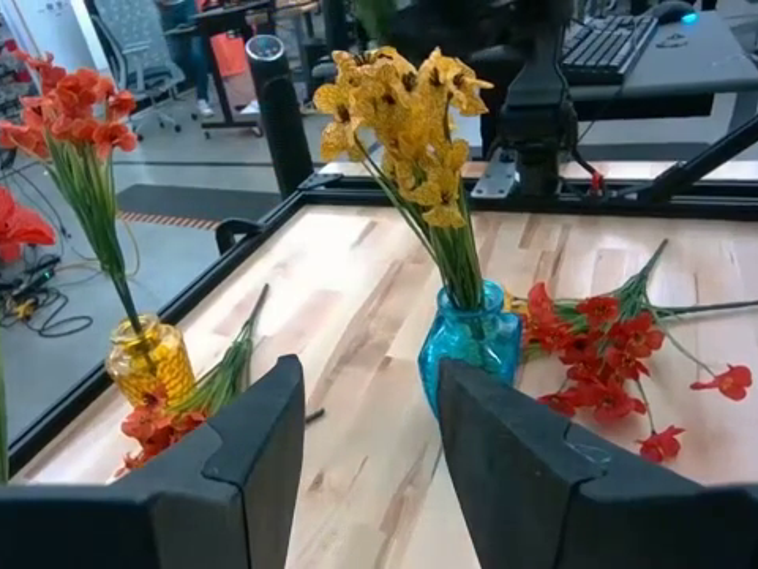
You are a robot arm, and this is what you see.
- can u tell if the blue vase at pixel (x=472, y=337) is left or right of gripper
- Right.
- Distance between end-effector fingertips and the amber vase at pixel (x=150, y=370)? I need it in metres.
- 0.392 metres.
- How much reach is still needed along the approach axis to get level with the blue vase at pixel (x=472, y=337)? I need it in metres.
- 0.231 metres.
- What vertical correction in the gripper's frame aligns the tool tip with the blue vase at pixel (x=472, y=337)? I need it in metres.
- 0.099 metres down.
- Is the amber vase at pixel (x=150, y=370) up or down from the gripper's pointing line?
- Down.
